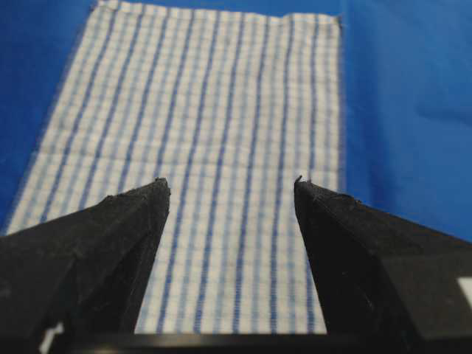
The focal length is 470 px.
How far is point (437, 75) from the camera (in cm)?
44.6
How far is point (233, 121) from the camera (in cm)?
40.9
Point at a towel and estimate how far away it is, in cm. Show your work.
Location: (214, 141)
Edges: (33, 159), (339, 181)
Size in pixels = √((339 − 33)² + (181 − 159)²) = 307 px
Physical size ≈ 24.7 cm
Distance from the camera = focal length × physical size / size in pixels = 470 × 24.7 / 307 = 37.8 cm
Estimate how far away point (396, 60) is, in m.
0.448
